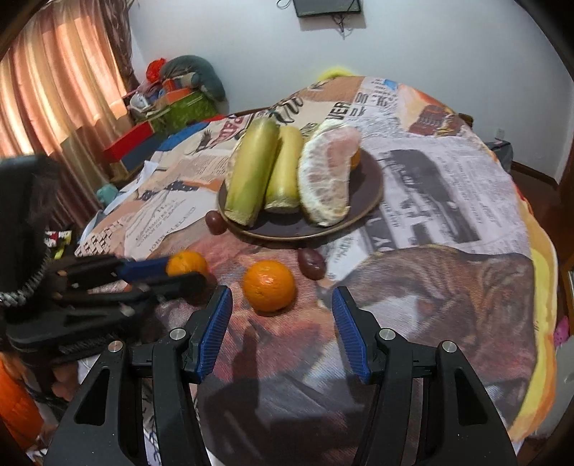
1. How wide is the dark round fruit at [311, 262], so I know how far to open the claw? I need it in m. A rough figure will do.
Around 0.02 m across.
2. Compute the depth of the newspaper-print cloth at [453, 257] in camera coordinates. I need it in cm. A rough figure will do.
15 cm from the camera.
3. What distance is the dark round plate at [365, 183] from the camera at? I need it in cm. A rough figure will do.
22 cm from the camera.
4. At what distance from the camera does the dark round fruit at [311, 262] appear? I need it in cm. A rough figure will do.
It's roughly 17 cm from the lens.
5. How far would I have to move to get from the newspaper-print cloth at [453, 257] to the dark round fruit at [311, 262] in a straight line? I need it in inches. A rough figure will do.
About 5 in.
